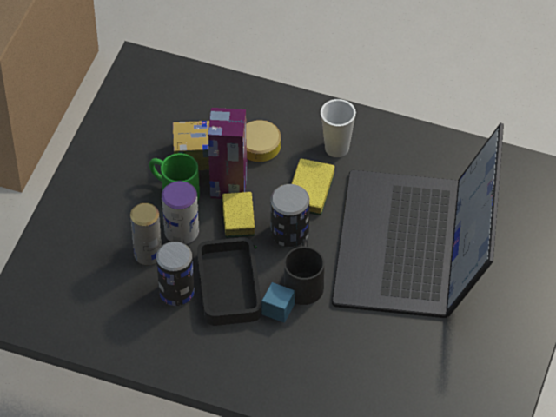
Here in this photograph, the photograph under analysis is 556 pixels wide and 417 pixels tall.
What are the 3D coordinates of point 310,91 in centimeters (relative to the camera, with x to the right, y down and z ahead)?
(6.6, -23.8, 417.3)

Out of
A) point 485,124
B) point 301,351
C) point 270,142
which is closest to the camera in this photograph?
point 301,351

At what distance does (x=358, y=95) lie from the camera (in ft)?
17.602

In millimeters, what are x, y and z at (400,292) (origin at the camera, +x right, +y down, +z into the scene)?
(231, 158, 3858)

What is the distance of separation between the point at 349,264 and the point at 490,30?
1761 mm

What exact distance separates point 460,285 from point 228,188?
1.650 feet

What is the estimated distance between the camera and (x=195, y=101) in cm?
415.8

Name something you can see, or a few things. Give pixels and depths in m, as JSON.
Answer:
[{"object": "cup", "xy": [337, 126], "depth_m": 3.977}, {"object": "sponge", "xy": [314, 182], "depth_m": 3.996}]

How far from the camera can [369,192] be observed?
400.1 centimetres

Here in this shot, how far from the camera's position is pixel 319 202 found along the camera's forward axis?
3966mm

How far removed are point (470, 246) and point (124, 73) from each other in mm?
854

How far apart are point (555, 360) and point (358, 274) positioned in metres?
1.130

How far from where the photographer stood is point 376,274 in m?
3.882

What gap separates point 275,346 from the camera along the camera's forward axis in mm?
3799

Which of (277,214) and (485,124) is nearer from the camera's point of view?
(277,214)

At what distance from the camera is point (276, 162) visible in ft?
13.329

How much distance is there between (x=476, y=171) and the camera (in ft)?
12.847
